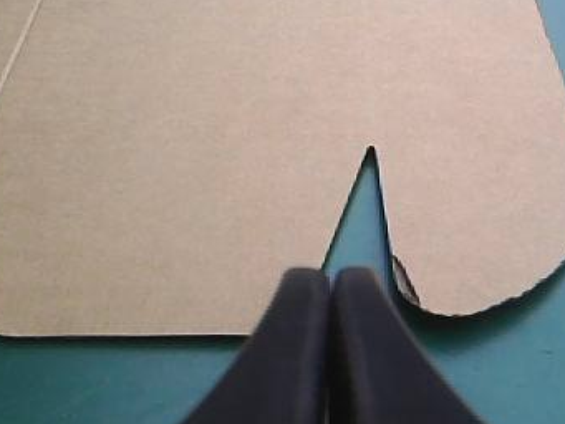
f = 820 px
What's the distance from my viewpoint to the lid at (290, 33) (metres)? 0.431 m
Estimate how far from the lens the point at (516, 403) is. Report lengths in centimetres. 29.7 cm
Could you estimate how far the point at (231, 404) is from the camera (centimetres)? 8.5 cm
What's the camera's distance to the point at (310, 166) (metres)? 0.369 m
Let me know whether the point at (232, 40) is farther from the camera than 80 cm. no
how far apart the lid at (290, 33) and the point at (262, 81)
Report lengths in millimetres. 42 mm
